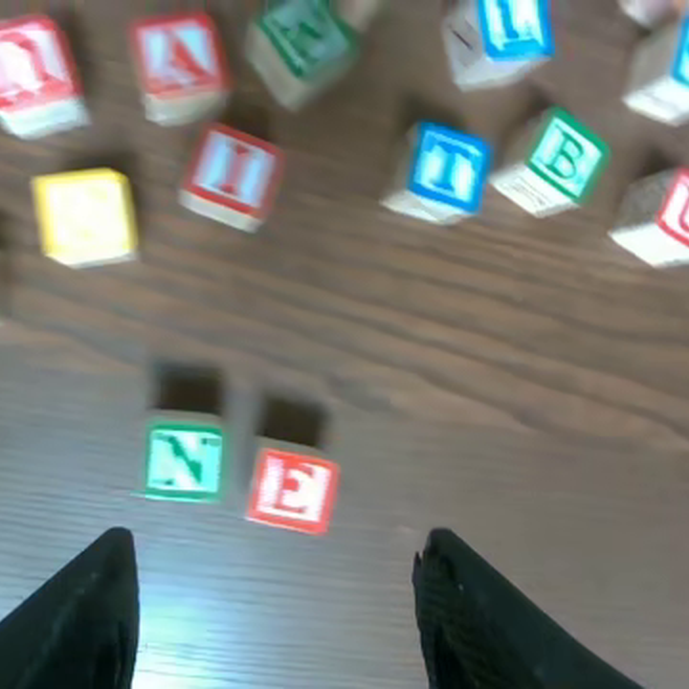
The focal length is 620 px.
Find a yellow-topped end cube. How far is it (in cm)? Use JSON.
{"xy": [83, 200], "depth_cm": 22.8}
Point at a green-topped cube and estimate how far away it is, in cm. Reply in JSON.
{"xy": [555, 161], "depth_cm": 26.0}
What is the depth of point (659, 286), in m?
0.304
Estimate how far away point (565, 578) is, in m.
0.300
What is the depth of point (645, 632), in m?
0.308
